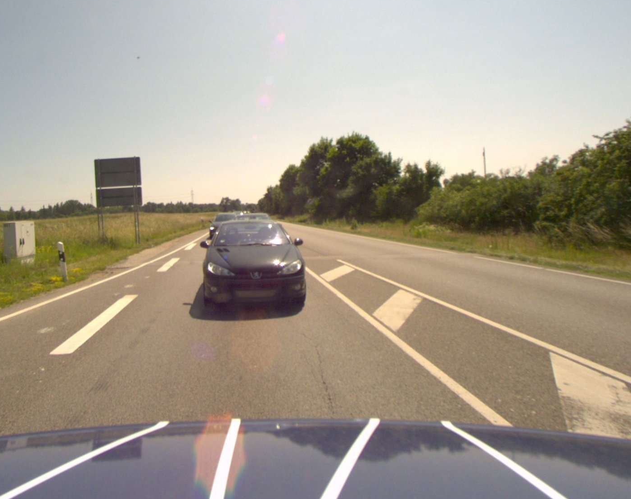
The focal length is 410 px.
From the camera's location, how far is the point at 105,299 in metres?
7.66

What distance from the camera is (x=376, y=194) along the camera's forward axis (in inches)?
1487

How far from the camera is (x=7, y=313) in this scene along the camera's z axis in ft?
21.4

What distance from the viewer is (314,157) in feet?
176

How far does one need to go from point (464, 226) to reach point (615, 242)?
8.64 m

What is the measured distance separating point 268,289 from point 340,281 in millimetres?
3920

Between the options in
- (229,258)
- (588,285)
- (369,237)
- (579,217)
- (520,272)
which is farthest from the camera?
(369,237)

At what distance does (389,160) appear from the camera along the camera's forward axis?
3961cm

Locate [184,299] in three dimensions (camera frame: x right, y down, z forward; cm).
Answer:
(-258, 97, 773)

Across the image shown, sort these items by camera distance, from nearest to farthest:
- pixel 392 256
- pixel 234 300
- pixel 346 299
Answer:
pixel 234 300 → pixel 346 299 → pixel 392 256

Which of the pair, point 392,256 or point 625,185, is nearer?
point 392,256

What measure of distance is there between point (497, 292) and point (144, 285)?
7412 millimetres

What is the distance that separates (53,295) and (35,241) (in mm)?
8226

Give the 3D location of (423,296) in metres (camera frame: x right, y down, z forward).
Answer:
(1.87, 0.83, 8.19)

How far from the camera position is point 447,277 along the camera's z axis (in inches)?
405

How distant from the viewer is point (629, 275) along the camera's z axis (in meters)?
11.0

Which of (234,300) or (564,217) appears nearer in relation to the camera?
(234,300)

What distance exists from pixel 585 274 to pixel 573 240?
267 inches

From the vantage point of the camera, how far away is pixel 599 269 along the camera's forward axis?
11.9 m

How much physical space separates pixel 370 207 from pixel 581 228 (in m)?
23.0

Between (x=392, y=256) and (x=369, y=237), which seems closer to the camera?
(x=392, y=256)

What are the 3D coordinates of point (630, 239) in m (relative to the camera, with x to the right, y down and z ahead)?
(9.57, -0.42, 15.07)

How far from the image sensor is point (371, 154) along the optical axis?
158ft
